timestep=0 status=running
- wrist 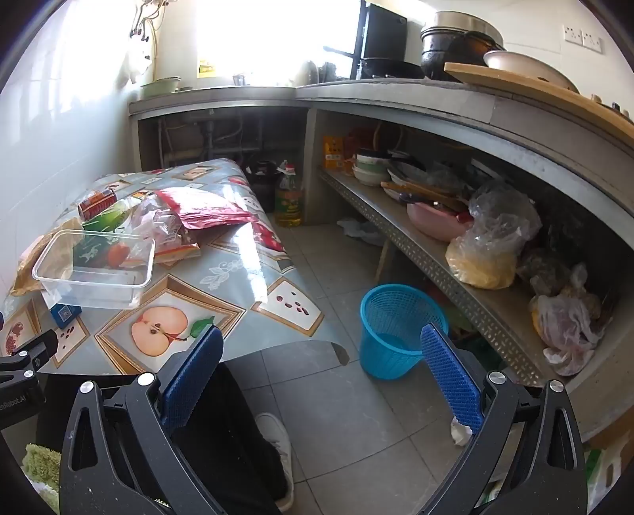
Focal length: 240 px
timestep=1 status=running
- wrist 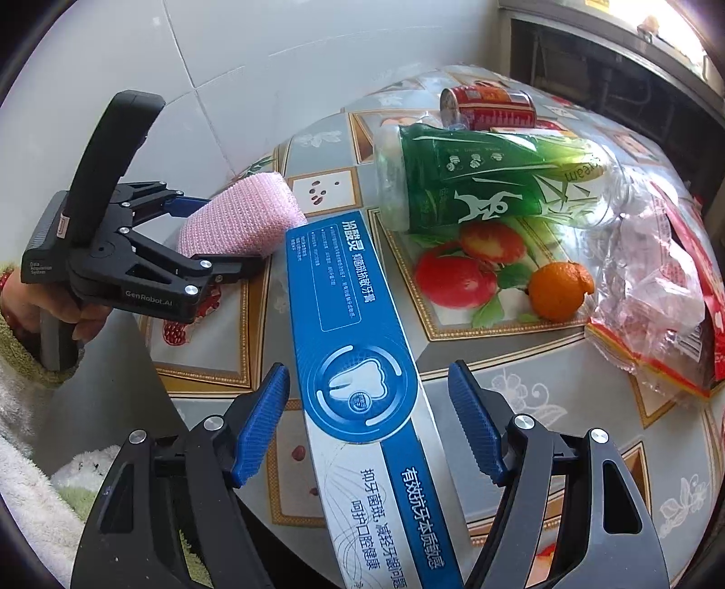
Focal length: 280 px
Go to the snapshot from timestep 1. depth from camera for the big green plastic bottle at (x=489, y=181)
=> The big green plastic bottle at (x=489, y=181) sits about 14 cm away.
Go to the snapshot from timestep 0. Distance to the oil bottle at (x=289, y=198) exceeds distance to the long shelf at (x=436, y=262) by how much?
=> Roughly 68 cm.
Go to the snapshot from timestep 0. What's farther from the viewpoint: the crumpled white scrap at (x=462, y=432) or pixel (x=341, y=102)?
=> I'd go with pixel (x=341, y=102).
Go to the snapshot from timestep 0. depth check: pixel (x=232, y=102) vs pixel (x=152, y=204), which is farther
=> Farther: pixel (x=232, y=102)
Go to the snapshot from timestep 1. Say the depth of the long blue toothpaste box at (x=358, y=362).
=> 11 cm, roughly.
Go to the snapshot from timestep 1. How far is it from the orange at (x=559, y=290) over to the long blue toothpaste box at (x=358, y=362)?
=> Roughly 12 cm.
